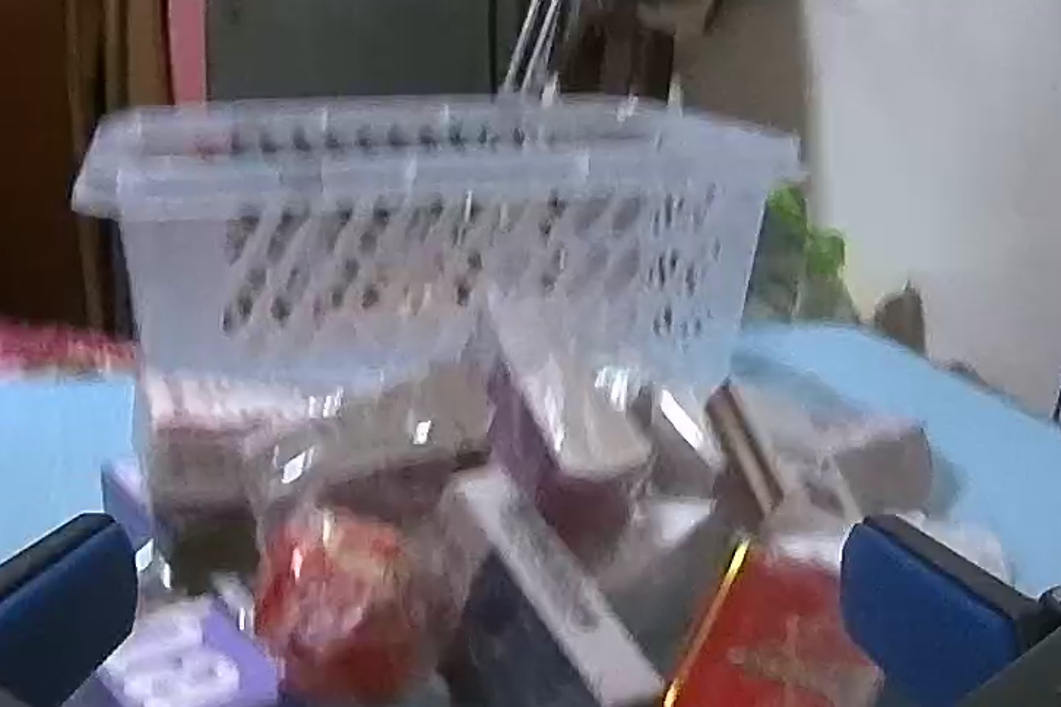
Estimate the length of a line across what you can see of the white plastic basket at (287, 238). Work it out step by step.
Physical size ≈ 25.5 cm
Opposite edges: (122, 233), (754, 245)
Size in pixels = sqrt((754 - 122)^2 + (245 - 233)^2) = 632 px
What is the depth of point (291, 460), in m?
0.278
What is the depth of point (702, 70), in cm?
172.1
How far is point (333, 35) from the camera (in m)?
2.830
